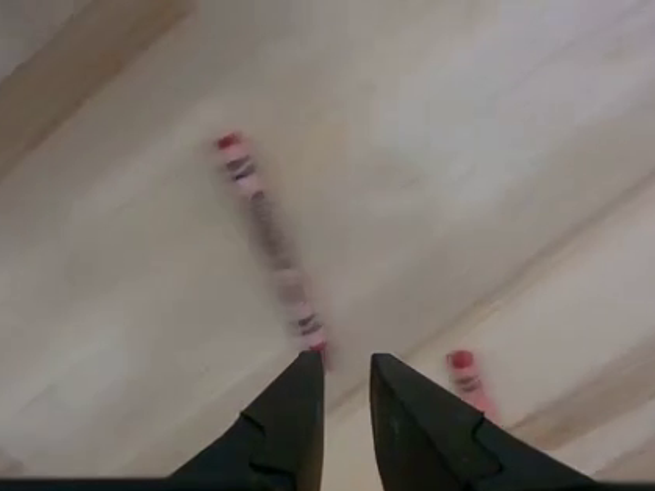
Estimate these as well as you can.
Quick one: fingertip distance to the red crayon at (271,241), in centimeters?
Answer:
approximately 8.3 centimeters
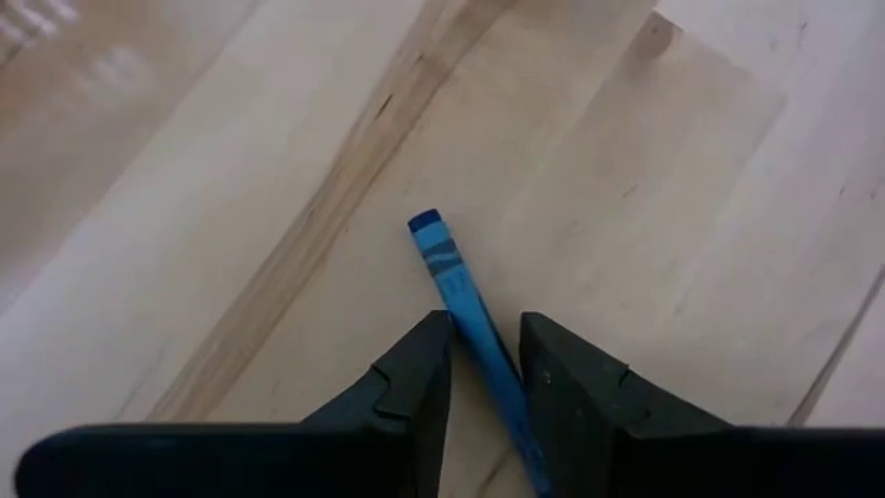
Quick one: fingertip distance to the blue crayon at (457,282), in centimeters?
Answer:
approximately 1.7 centimeters
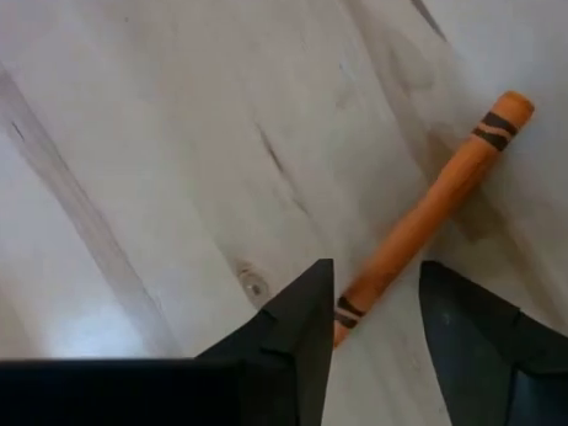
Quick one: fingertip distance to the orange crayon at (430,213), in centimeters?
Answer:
approximately 2.3 centimeters
